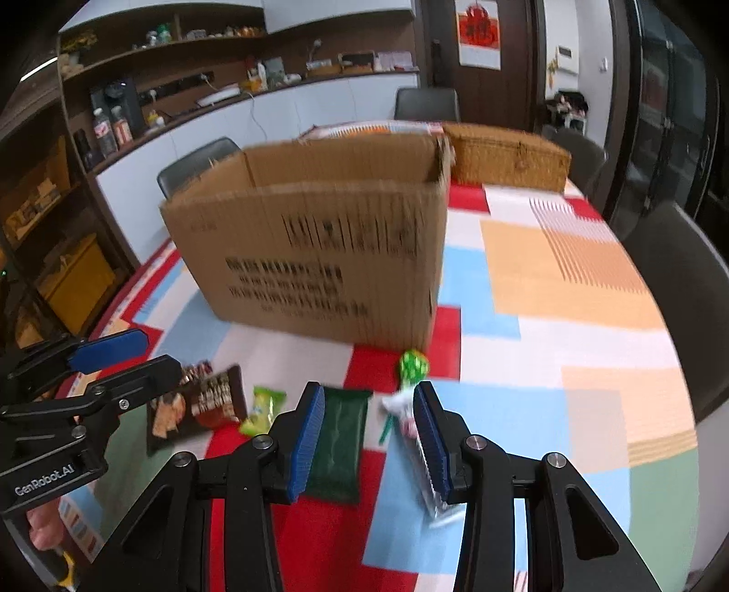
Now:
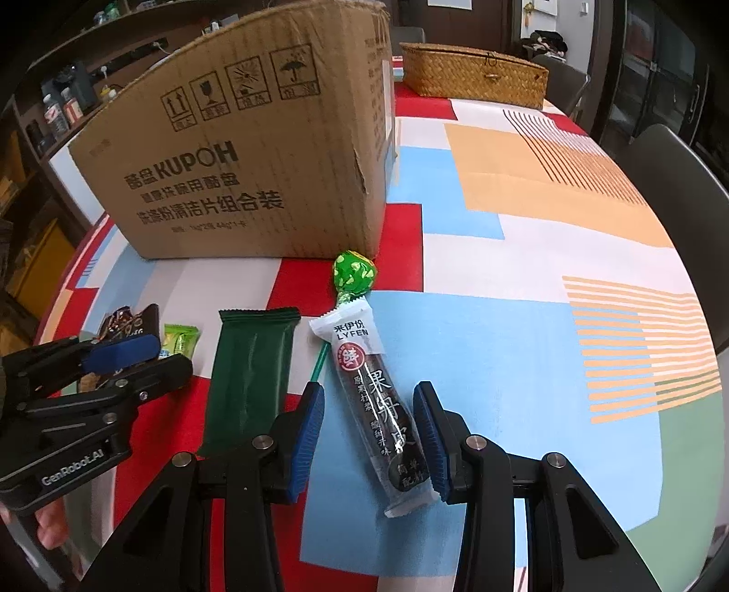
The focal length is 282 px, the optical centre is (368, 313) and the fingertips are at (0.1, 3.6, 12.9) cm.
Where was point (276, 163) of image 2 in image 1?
[373, 290]
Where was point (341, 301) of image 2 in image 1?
[404, 386]
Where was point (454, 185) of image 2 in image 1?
[486, 288]
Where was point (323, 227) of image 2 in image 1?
[395, 332]
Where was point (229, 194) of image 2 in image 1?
[327, 299]
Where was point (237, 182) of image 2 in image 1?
[336, 294]
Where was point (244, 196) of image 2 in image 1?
[340, 304]
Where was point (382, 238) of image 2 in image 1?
[432, 337]
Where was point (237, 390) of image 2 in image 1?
[325, 446]
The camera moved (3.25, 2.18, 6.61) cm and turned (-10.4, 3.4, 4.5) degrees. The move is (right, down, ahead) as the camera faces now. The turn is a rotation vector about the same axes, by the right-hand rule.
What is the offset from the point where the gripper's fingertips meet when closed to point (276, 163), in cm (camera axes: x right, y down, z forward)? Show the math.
Match in image 1: (373, 290)
Lens distortion: too large to triangulate
Estimated depth ≈ 11.4 cm
Right of the camera ≈ -4.3 cm
Down from the camera ≈ -7.1 cm
Offset = (right, down, depth) − fingertips = (-4.3, -7.1, 11.4) − (0.1, 3.6, 12.9) = (-4.4, -10.7, -1.5) cm
Between the fingers? no
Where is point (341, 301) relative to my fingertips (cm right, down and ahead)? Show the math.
Match in image 1: (404, 386)
Lens distortion: small
Corrected for the turn = (404, 386) rotated by (10.4, -3.4, -4.5) degrees = (390, 331)
Parallax in x = 390 − 341 = 49 px
Pixels from centre = 390 − 368 = 22 px
Depth = (focal length × move right − pixels from centre × move ahead) ÷ parallax = (282 × 3.25 − 22 × 6.61) ÷ 49 = (916.5 − 145.42) ÷ 49 = 771.08 ÷ 49 = 15.7 cm
Right of the camera = (x − centre x) × depth ÷ focal length = (341 − 368) × 15.7 ÷ 282 = -1.5 cm
Down from the camera = (y − centre y) × depth ÷ focal length = (301 − 313) × 15.7 ÷ 282 = -0.7 cm
Offset = (right, down, depth) − fingertips = (-1.5, -0.7, 15.7) − (0.1, 3.6, 12.9) = (-1.6, -4.3, 2.8) cm
Between the fingers? no
